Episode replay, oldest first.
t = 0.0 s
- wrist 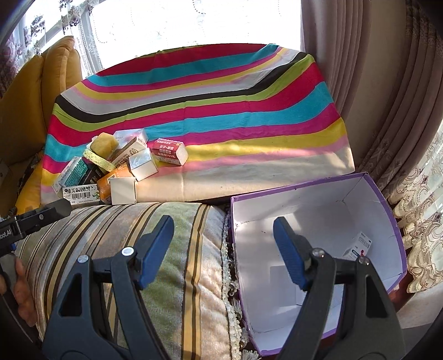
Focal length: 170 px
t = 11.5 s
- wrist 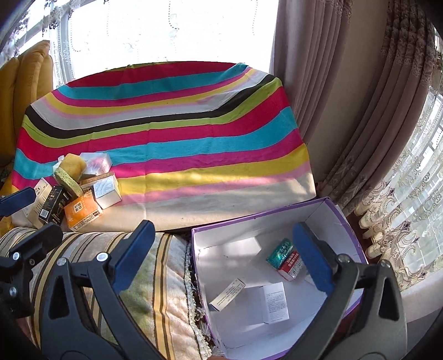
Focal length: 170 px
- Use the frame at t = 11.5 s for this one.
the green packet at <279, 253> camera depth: 31.9 centimeters.
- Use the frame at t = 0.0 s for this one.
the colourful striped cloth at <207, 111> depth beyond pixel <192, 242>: 25.6 centimeters.
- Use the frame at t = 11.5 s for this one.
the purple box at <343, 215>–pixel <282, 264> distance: 16.6 centimeters.
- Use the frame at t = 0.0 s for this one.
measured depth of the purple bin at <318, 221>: 32.5 centimeters.
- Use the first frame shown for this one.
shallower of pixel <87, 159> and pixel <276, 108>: Pixel <87, 159>.
